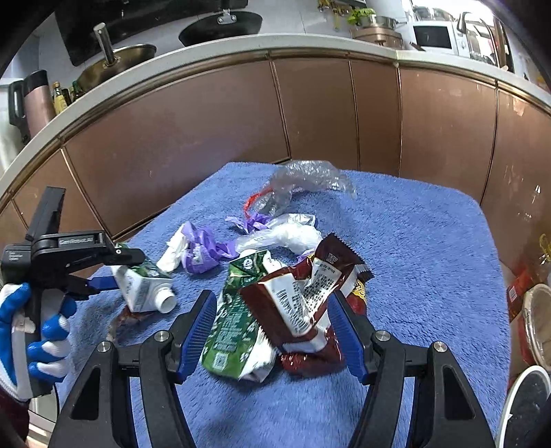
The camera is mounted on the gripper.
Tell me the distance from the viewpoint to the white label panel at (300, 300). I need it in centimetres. 13.4
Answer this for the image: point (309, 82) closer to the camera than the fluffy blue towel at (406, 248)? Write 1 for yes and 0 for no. 0
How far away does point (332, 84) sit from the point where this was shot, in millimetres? 516
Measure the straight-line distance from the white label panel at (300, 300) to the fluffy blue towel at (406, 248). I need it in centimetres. 16.1
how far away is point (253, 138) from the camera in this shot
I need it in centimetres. 52.4
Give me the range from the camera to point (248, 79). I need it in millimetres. 423
